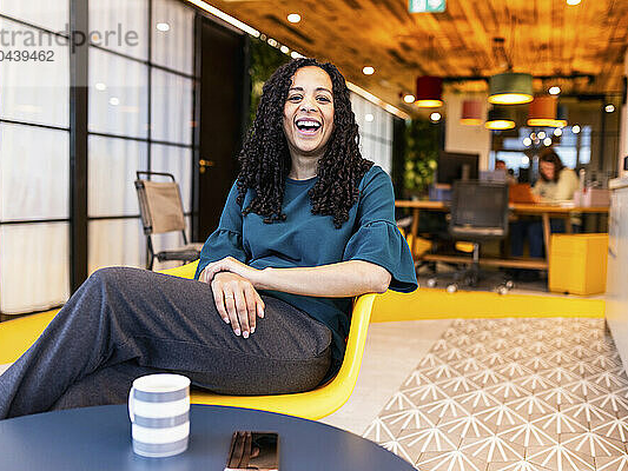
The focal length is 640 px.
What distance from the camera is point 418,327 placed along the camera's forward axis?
4.22 m

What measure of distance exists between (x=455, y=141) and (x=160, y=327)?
10.5 meters

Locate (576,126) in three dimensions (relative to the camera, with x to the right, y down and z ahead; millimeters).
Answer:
(4475, -1857, 10893)

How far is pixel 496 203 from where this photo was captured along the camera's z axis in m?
5.91

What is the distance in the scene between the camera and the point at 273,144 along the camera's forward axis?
65.1 inches

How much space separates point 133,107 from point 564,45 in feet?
17.5

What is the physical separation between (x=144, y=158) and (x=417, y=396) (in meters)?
3.33

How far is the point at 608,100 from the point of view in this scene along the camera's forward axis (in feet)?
35.0

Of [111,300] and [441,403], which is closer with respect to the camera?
[111,300]

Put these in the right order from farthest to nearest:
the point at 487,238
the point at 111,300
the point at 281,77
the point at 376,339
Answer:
1. the point at 487,238
2. the point at 376,339
3. the point at 281,77
4. the point at 111,300

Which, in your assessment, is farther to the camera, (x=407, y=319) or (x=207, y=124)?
(x=207, y=124)

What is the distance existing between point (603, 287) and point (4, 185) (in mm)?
5029

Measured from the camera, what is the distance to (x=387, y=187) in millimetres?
1590

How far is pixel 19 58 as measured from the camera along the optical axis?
3936mm

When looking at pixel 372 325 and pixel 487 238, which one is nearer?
pixel 372 325

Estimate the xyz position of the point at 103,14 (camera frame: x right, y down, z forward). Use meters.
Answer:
(-1.50, -1.57, 4.59)

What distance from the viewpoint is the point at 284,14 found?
6550 mm

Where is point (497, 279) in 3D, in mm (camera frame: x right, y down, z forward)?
(1803, 433, 6279)

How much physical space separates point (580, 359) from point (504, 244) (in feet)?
12.4

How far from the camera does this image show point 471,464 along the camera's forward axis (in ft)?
6.84

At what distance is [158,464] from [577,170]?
1118 centimetres

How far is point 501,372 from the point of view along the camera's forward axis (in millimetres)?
3198

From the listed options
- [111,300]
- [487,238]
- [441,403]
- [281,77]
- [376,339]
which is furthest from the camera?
[487,238]
